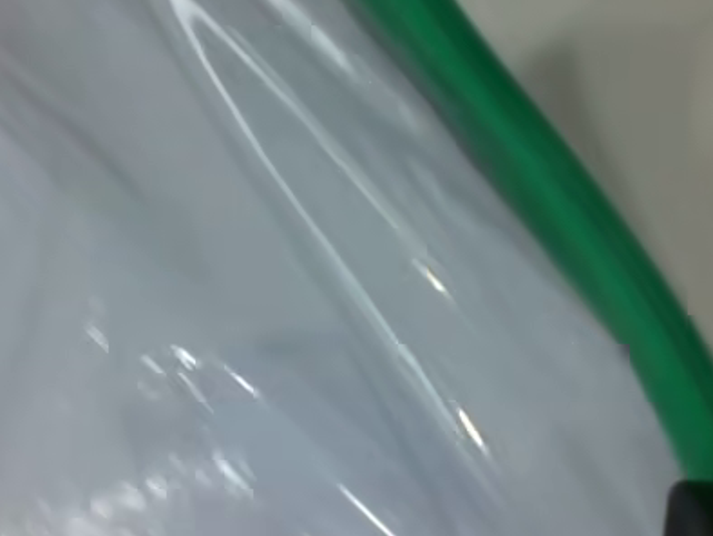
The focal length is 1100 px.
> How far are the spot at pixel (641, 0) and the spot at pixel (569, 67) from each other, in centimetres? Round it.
2 cm.
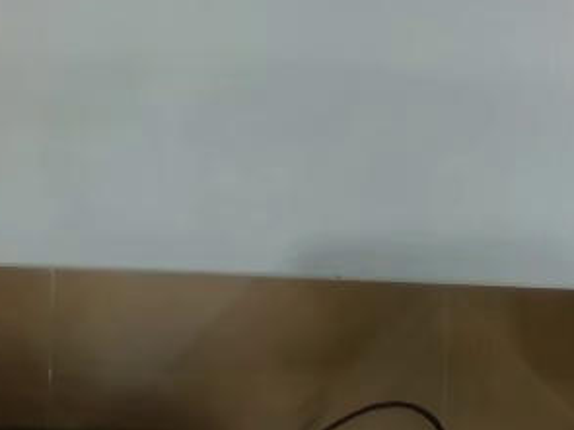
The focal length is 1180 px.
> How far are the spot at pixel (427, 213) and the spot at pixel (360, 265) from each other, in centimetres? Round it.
3 cm.
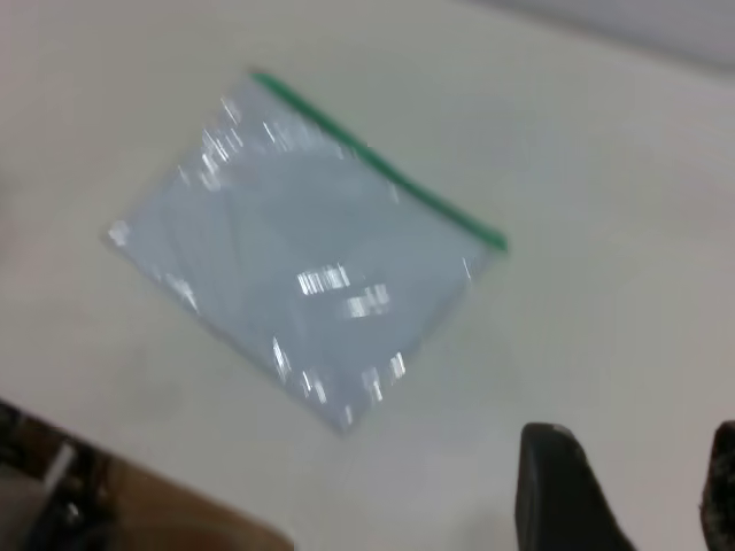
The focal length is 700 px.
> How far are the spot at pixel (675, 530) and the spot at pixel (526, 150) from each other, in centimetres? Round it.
35 cm.
